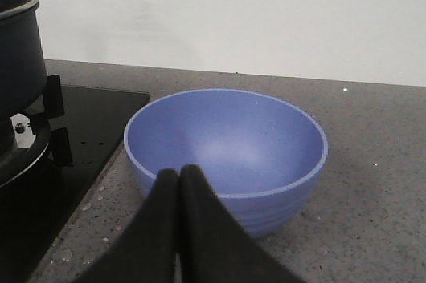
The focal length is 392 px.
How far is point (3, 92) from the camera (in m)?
0.318
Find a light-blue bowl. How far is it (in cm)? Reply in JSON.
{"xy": [227, 155], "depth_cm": 35.7}
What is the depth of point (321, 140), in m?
0.283
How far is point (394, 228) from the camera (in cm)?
30.3
